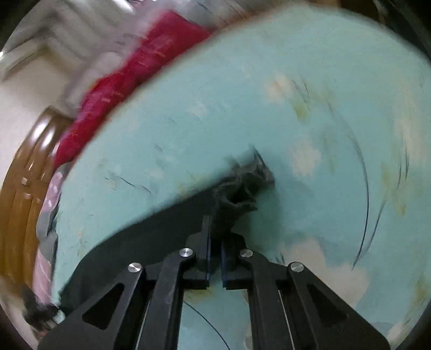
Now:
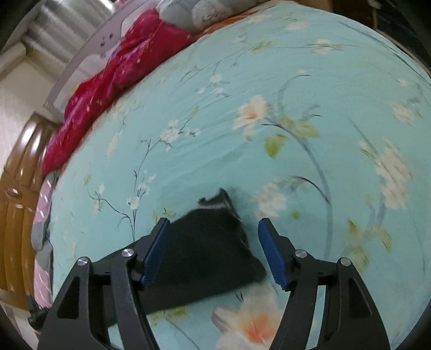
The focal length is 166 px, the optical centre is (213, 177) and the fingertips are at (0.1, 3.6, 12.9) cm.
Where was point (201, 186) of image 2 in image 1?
[233, 151]
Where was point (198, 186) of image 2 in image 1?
[229, 151]
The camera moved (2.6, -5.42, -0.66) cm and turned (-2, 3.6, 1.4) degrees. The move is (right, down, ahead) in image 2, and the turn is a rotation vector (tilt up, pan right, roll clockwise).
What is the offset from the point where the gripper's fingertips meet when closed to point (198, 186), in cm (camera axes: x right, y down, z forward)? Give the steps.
In image 1: (229, 151)
Lens distortion: small
Corrected for the turn = (229, 151) rotated by (2, -3.6, -1.4) degrees = (218, 145)
Disparity in y = 145 - 186 = -41 px
Pixels from centre = 145 - 177 = -32 px
Depth = (focal length × move down - pixels from centre × move ahead) / disparity = (166 × (-5.42) - (-32) × (-0.66)) / (-41) = (-899.72 - 21.12) / (-41) = -920.84 / (-41) = 22.5 cm
Right of the camera = (x - centre x) × depth / focal length = (198 - 213) × 22.5 / 166 = -2.0 cm
Down from the camera = (y - centre y) × depth / focal length = (186 - 177) × 22.5 / 166 = 1.2 cm
From the fingertips = (right, down, depth) - fingertips = (-2.0, 1.2, 22.5) - (0.1, 3.6, 12.9) = (-2.1, -2.4, 9.6) cm
Between the fingers? no
